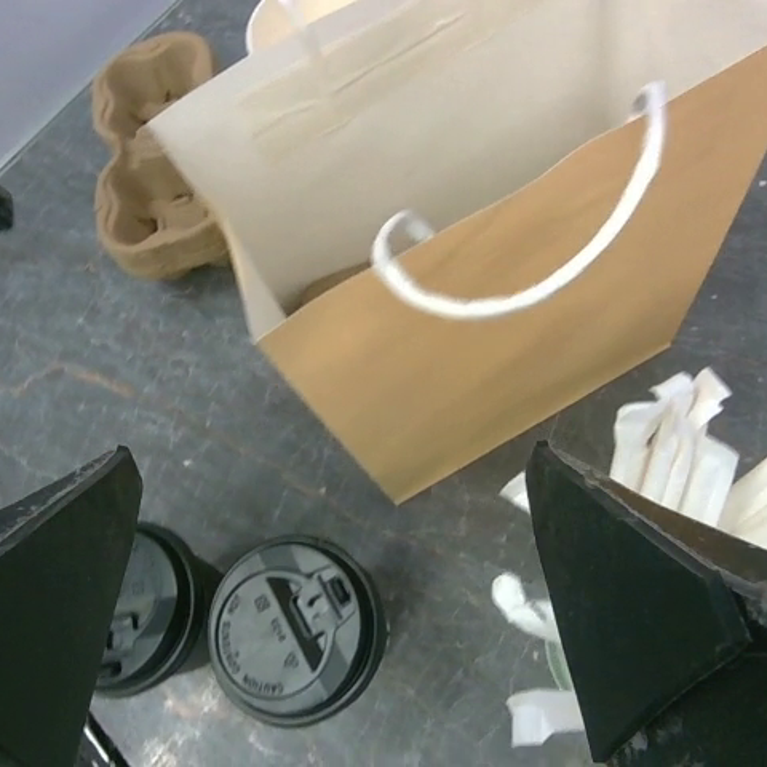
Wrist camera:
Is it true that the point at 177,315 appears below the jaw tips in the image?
No.
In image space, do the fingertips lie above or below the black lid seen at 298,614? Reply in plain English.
The fingertips appear above the black lid seen at 298,614 in the picture.
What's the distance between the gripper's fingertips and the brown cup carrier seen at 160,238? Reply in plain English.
Measured from the fingertips, the brown cup carrier seen at 160,238 is 384 millimetres away.
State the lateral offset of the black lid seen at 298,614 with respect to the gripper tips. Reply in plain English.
The horizontal offset in the image from the tool tip to the black lid seen at 298,614 is 18 millimetres left.
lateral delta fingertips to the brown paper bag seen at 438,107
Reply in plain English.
The side offset from the fingertips to the brown paper bag seen at 438,107 works out to 47 millimetres right.
